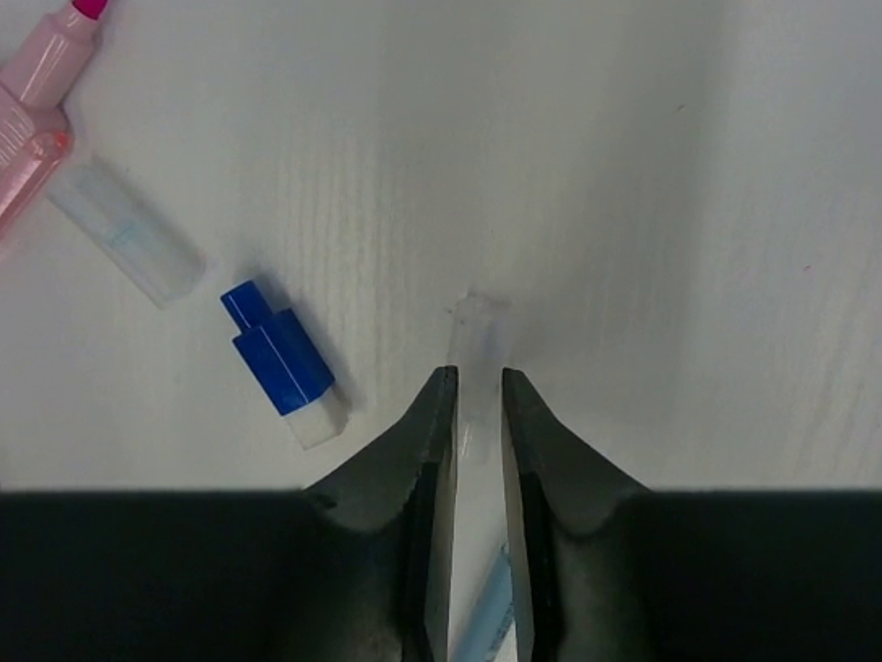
1. If a horizontal line sweeps up the photo from its bottom edge, which would it touch first, the blue cap @ <281, 361> or the light blue pen @ <485, 628>?
the light blue pen
2. If the image were rotated 180 degrees, which side of the blue cap @ <281, 361> would the pink highlighter @ <18, 140> be on, right or left?
right
3. Starting from the centre of the picture, which direction leads toward the pink highlighter @ <18, 140>, left or right?
left
4. Wedging a spacer between the light blue pen @ <485, 628> and the blue cap @ <281, 361>, should it be placed just right or left of the light blue pen @ <485, 628> in the image?
left
5. If this photo were rotated 180 degrees, which would then sit nearer the bottom edge, the light blue pen @ <485, 628> or the pink highlighter @ <18, 140>?
the pink highlighter
